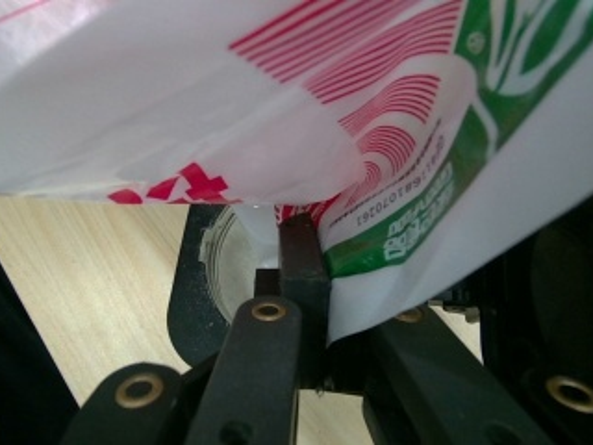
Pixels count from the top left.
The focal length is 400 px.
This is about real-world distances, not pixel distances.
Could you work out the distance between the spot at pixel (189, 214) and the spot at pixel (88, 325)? approx. 4.6 inches
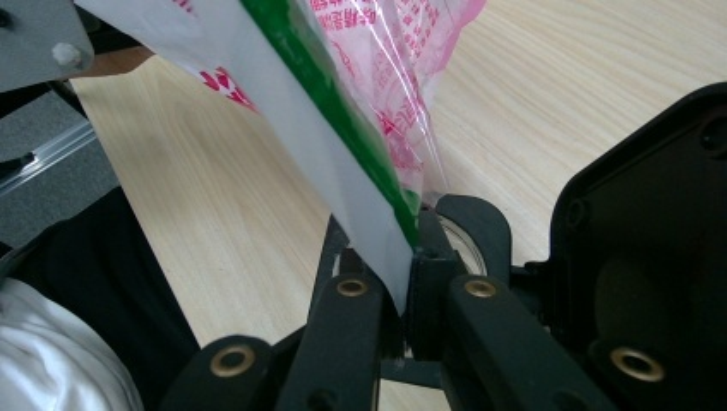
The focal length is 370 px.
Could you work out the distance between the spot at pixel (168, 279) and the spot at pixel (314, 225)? approx. 4.1 inches
